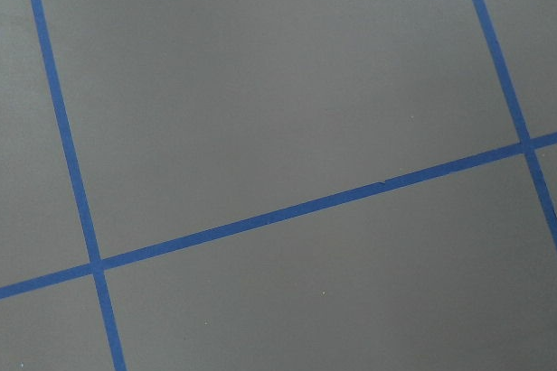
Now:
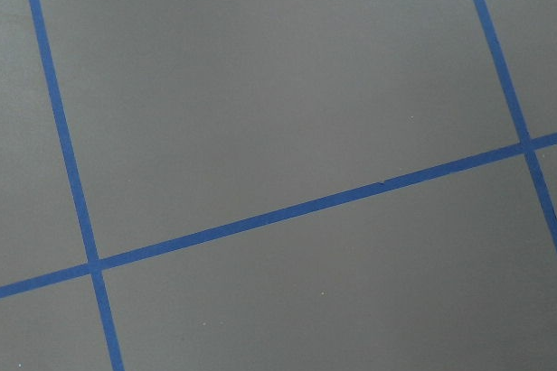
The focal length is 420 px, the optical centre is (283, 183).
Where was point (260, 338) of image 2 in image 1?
[262, 338]
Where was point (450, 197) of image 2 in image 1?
[450, 196]
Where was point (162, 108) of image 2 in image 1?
[163, 109]
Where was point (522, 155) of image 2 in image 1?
[521, 155]
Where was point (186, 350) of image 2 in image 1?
[188, 350]
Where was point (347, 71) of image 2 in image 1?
[348, 72]
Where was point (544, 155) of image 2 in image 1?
[544, 155]
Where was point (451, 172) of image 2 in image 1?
[451, 172]
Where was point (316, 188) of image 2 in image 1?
[316, 188]
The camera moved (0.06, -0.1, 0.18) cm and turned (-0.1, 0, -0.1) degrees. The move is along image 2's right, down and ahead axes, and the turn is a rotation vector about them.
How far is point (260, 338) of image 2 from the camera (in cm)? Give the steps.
Match in image 1: (262, 338)
Lens distortion: small
With the camera's turn undone = (262, 338) rotated by (0.1, 0, 0.1) degrees = (262, 337)
Shift in x = 262 - 260 = 2 px, too small to triangulate
Estimated depth ~ 37.3 cm
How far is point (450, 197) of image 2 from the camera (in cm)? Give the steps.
Match in image 1: (450, 196)
Lens distortion: small
With the camera's turn undone = (450, 196) rotated by (0.1, 0, 0.1) degrees = (450, 196)
Shift in y = 196 - 197 = -1 px, too small to triangulate
Estimated depth ~ 37.6 cm
